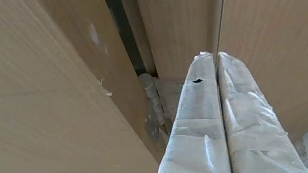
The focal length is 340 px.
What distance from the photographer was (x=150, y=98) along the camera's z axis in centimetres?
41.0

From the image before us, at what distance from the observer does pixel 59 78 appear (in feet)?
0.673

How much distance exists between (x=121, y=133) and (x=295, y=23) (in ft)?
0.592

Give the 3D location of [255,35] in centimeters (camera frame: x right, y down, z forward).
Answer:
(8.0, -4.0, 26.3)

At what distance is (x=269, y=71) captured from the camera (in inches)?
12.92

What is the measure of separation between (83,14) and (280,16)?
5.42 inches

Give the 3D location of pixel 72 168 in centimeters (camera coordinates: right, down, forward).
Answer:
(-11.9, 12.1, 52.0)

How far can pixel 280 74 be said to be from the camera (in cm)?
33.4

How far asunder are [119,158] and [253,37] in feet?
0.824

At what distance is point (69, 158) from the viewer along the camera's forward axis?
0.445 m

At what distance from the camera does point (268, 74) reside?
0.334 meters

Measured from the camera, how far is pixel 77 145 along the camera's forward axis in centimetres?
37.2

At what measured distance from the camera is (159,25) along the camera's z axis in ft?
0.924

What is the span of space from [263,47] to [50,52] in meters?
0.179

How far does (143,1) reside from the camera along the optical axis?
9.86 inches

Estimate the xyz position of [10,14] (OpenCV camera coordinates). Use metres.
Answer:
(-0.059, -0.030, 0.146)
